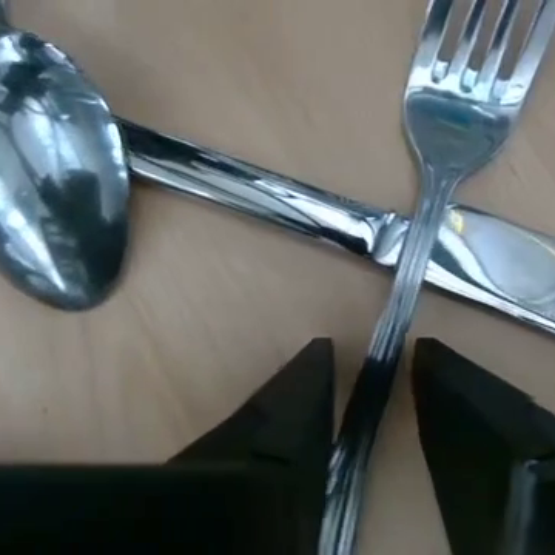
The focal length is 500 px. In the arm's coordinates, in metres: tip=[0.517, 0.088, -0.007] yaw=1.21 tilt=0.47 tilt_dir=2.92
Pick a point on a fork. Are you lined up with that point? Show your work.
Fork: pixel (432, 184)
Going straight down, the gripper lands at: (376, 361)
Offset right in the image ~ 0.011 m
Offset up in the image ~ 0.036 m
Image right, in the arm's axes = (cos(yaw), sin(yaw)) = (cos(1.21), sin(1.21)) = (0.353, 0.936)
Image up, in the arm's axes = (-sin(yaw), cos(yaw)) = (-0.936, 0.353)
Move = offset right * image right + offset up * image up = 0.011 * (0.353, 0.936) + 0.036 * (-0.936, 0.353) = (-0.030, 0.023) m
Target = tip + move = (0.517, 0.088) + (-0.030, 0.023) = (0.487, 0.111) m
Length of the move = sqrt((-0.030)**2 + 0.023**2) = 0.038 m
Lined up (within 0.02 m)? 0.038 >= 0.02, so no
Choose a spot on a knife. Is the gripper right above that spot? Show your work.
Knife: pixel (486, 270)
Going straight down, the gripper lands at: (376, 361)
Offset right in the image ~ 0.022 m
Offset up in the image ~ 0.019 m
Image right, in the arm's axes = (cos(yaw), sin(yaw)) = (cos(1.21), sin(1.21)) = (0.353, 0.936)
Image up, in the arm's axes = (-sin(yaw), cos(yaw)) = (-0.936, 0.353)
Move = offset right * image right + offset up * image up = 0.022 * (0.353, 0.936) + 0.019 * (-0.936, 0.353) = (-0.010, 0.027) m
Target = tip + move = (0.517, 0.088) + (-0.010, 0.027) = (0.507, 0.115) m
Length of the move = sqrt((-0.010)**2 + 0.027**2) = 0.029 m
Lined up (within 0.02 m)? 0.029 >= 0.02, so no
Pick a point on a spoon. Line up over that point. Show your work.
Spoon: pixel (33, 170)
Going straight down, the gripper lands at: (376, 361)
Offset right in the image ~ -0.071 m
Offset up in the image ~ 0.039 m
Image right, in the arm's axes = (cos(yaw), sin(yaw)) = (cos(1.21), sin(1.21)) = (0.353, 0.936)
Image up, in the arm's axes = (-sin(yaw), cos(yaw)) = (-0.936, 0.353)
Move = offset right * image right + offset up * image up = -0.071 * (0.353, 0.936) + 0.039 * (-0.936, 0.353) = (-0.062, -0.053) m
Target = tip + move = (0.517, 0.088) + (-0.062, -0.053) = (0.455, 0.035) m
Length of the move = sqrt((-0.062)**2 + (-0.053)**2) = 0.082 m
Lined up already (within 0.02 m)? 0.082 >= 0.02, so no
